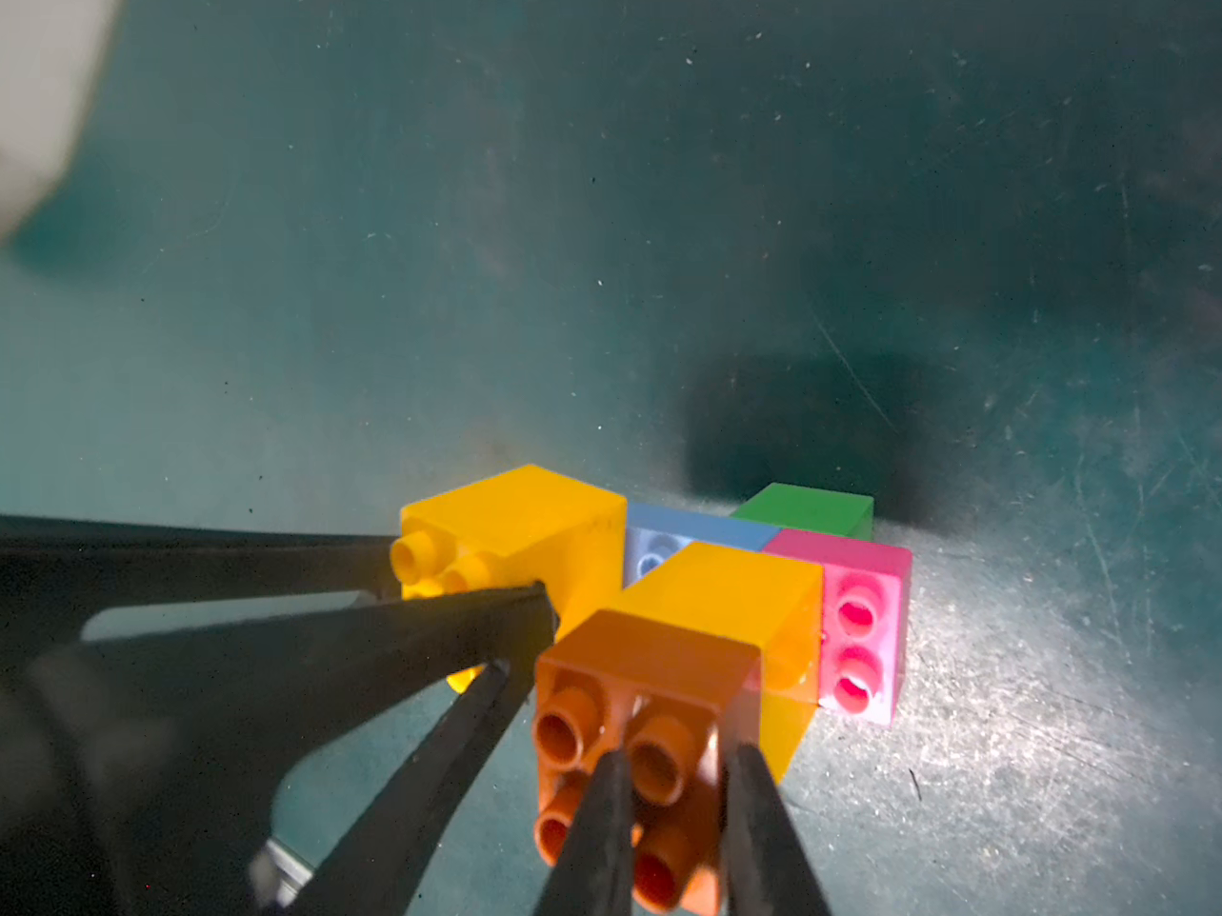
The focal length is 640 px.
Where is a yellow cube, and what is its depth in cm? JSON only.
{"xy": [519, 528], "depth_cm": 13.7}
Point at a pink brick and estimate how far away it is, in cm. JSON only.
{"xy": [862, 568], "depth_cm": 12.7}
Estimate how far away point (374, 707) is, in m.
0.091
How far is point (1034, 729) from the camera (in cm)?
17.7
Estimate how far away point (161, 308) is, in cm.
34.8
